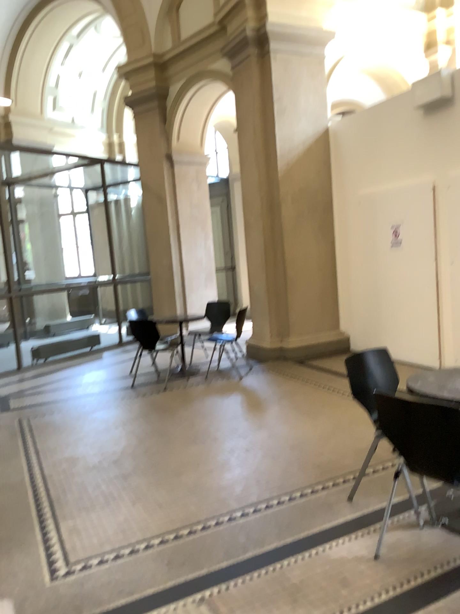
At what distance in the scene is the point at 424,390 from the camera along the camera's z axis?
2564 millimetres

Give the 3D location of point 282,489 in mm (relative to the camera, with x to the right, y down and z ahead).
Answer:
(318, 1131, 3127)

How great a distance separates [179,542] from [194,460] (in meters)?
1.03

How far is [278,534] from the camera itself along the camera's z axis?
8.66 feet

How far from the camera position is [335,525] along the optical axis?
266 cm

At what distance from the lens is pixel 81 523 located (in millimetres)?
2908

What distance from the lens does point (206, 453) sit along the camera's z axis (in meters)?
3.80

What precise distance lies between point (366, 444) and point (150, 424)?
6.20 ft

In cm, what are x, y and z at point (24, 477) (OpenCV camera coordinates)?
(-147, 122, 361)

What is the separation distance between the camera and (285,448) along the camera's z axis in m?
3.76

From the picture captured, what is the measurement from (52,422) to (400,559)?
347 cm

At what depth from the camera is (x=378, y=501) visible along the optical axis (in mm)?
2859

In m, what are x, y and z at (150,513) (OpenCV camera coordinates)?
(-0.47, 1.22, 2.97)

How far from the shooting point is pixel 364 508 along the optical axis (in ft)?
9.18

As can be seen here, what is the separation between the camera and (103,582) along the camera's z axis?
2369 mm
